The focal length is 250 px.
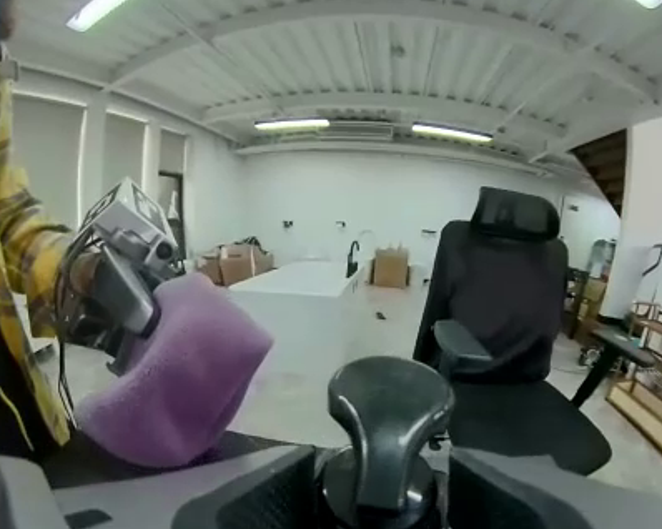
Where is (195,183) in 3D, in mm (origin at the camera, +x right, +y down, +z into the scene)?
(-2428, -1504, 4476)

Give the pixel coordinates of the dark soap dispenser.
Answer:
(383, 420)

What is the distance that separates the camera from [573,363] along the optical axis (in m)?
1.575

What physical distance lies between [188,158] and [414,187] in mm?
4155

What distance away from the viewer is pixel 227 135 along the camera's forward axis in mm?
4776

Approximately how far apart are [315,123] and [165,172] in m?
2.514

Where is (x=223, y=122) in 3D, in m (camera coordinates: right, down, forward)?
(-1.997, -2.649, 4.516)

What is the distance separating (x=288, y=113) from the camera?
428.1cm

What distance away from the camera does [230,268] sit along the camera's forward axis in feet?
14.411

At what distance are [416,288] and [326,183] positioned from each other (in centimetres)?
281.1

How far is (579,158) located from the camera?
2809mm

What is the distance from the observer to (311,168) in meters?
5.367

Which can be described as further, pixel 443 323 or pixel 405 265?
pixel 405 265

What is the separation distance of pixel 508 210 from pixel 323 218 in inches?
188.06

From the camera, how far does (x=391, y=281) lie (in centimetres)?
461.0

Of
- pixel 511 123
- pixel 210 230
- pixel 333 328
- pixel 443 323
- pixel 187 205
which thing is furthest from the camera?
pixel 210 230

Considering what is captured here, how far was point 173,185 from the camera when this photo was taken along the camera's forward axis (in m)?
4.193
